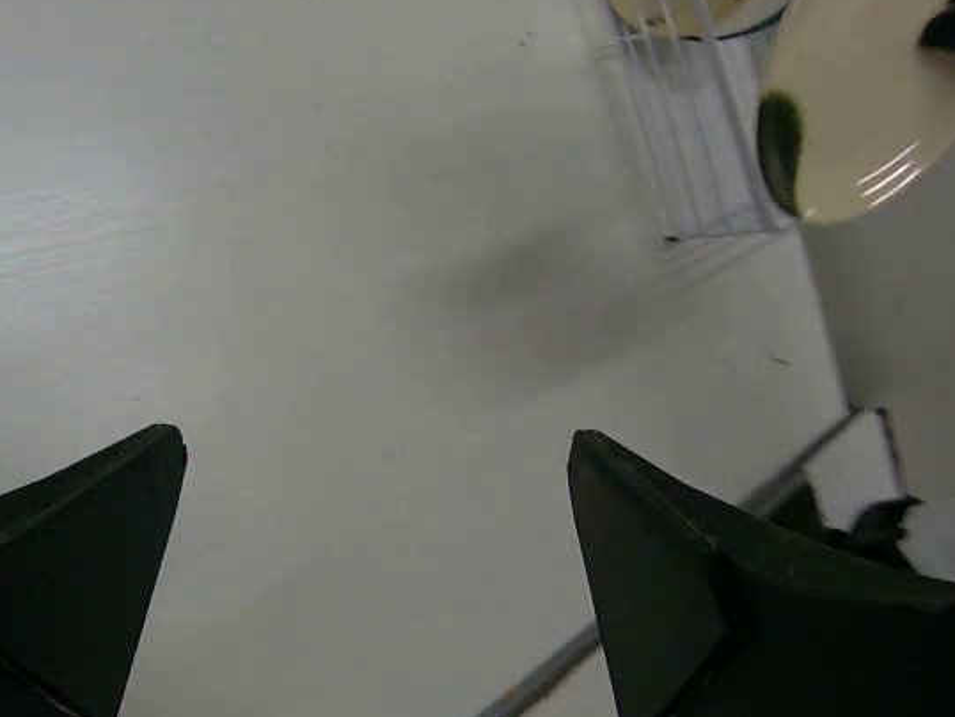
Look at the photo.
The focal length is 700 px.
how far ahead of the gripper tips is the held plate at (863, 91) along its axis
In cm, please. roughly 23.8 centimeters
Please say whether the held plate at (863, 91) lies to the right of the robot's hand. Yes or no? yes
